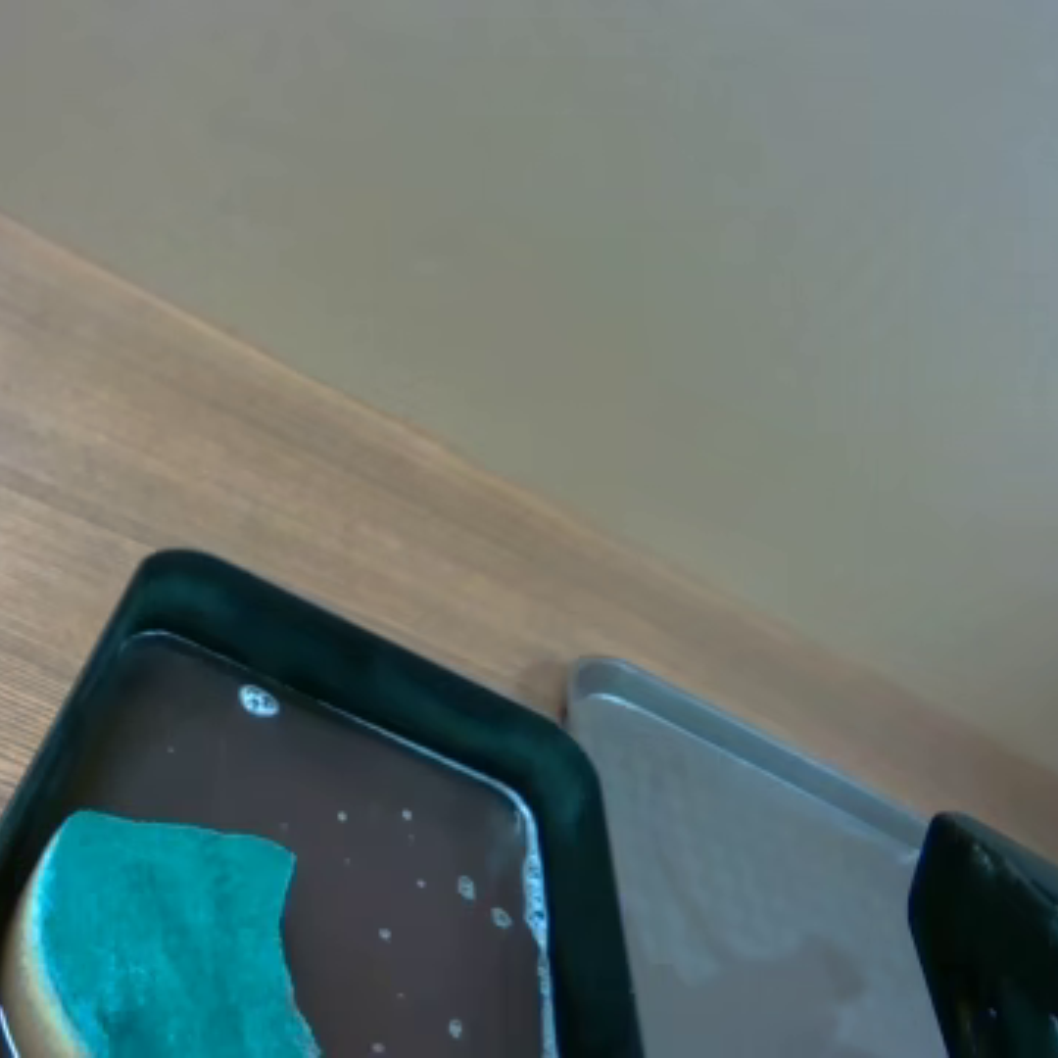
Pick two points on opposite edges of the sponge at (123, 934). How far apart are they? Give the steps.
True size ≈ 6.4 cm
Opposite edges: (10, 934), (280, 934)
Size in the image = 280 - 10 = 270 px
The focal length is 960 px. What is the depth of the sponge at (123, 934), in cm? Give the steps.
Distance = focal length · true size / size in the image = 960 · 6.4 / 270 = 22.8 cm
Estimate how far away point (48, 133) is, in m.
0.540
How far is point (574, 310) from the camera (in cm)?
59.1
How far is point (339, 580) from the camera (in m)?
0.447
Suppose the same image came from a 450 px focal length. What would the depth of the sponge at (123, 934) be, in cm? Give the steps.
Distance = focal length · true size / size in the image = 450 · 6.4 / 270 = 10.7 cm
